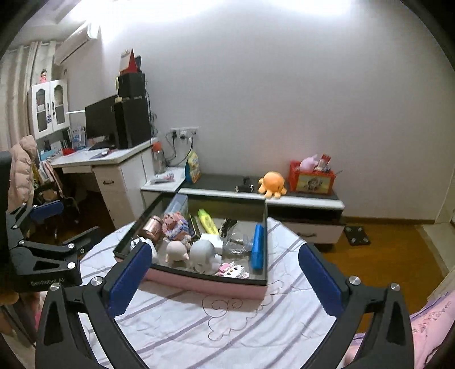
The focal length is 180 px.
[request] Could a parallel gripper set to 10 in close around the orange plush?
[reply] Yes.
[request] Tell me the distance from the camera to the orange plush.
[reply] Around 43.3 in.
